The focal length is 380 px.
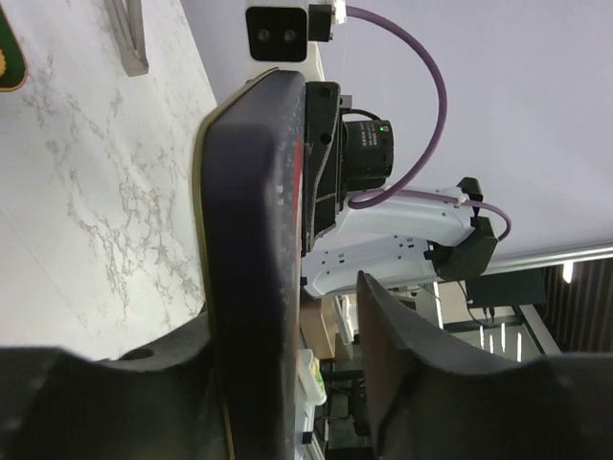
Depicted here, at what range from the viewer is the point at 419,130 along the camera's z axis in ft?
2.568

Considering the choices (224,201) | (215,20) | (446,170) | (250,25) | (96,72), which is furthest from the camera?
(446,170)

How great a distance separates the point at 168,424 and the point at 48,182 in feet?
1.171

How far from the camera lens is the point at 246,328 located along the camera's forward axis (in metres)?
0.073

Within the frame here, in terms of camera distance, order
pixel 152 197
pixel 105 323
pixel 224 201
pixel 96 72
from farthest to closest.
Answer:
pixel 152 197, pixel 96 72, pixel 105 323, pixel 224 201

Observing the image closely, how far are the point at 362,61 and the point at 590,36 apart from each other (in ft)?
1.332

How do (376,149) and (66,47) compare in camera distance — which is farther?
(66,47)

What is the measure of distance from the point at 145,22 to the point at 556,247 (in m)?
0.968

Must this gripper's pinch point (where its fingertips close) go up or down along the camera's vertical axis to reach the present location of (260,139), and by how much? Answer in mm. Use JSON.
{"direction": "up", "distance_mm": 35}

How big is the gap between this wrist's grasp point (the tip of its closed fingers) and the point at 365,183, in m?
0.242

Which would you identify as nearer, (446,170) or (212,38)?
(212,38)

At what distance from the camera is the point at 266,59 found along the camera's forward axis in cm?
27.2

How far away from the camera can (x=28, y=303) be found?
29.7 cm

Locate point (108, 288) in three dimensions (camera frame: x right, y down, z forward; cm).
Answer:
(-20.9, 5.9, 38.3)

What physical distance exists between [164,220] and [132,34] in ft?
0.796

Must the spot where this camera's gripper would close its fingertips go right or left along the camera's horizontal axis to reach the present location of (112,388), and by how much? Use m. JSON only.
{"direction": "left", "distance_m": 0.021}

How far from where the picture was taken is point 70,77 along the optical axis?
14.94 inches

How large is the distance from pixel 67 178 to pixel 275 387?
0.365 metres

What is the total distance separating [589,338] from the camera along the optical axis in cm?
358.2

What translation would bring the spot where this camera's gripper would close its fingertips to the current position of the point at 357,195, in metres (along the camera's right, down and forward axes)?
(0.051, -0.058, 0.257)

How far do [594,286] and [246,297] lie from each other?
426.5 cm

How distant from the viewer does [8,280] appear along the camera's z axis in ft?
0.932

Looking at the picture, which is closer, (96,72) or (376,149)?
(376,149)

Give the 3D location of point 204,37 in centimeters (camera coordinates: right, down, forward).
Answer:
(-20.7, -37.4, 71.9)

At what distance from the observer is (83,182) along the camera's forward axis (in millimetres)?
374

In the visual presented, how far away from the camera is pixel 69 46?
1.263 ft

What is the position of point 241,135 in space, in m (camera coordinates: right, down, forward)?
(-0.012, -0.017, 0.066)
